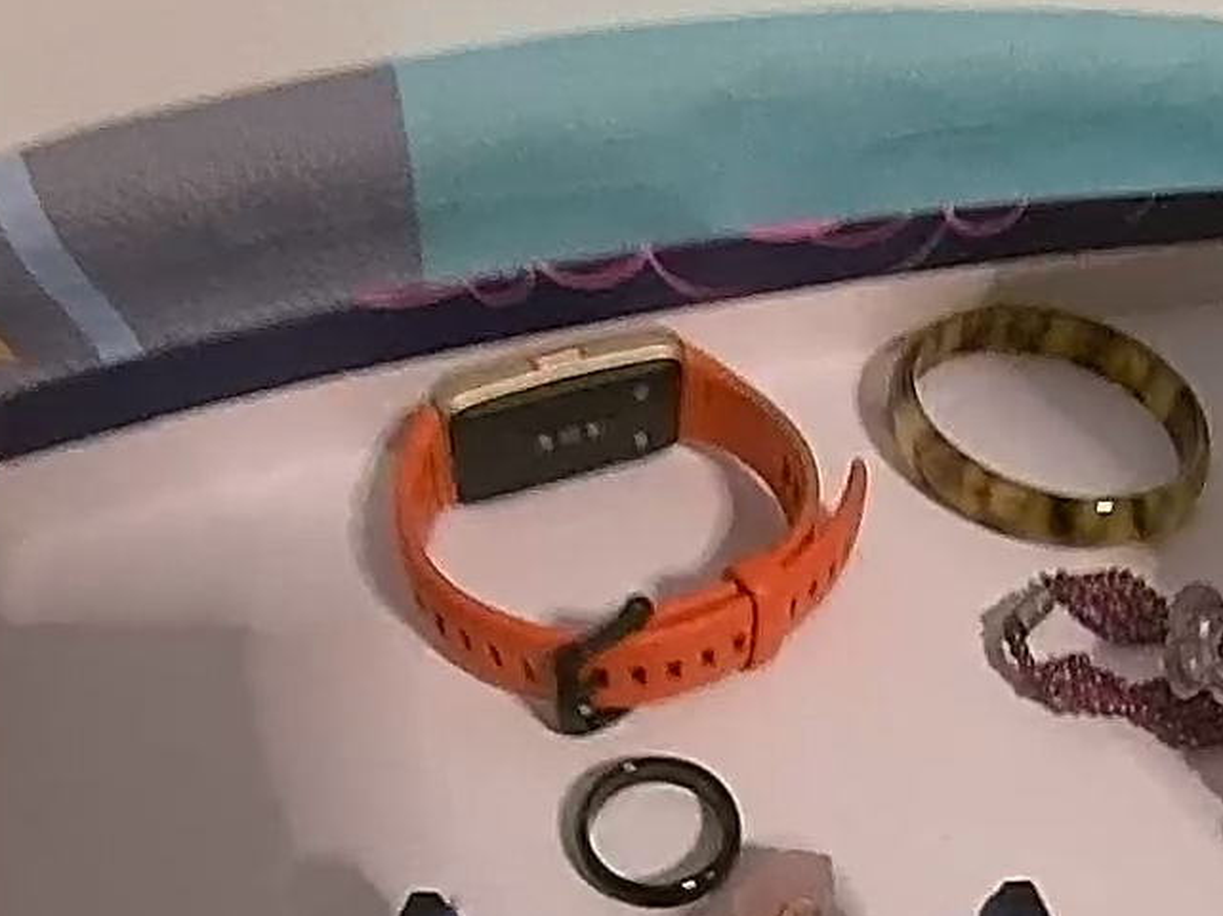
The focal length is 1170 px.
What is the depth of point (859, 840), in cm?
15.8
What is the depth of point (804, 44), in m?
0.250
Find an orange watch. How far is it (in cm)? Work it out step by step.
Pixel: (598, 403)
Edge pixels: (427, 400), (779, 646)
Apparent span = √((779 - 427)² + (646 - 400)²) = 429 px
Physical span ≈ 6.7 cm
Distance = focal length · physical span / apparent span = 1170 · 6.7 / 429 = 18.3 cm
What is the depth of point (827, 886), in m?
0.150
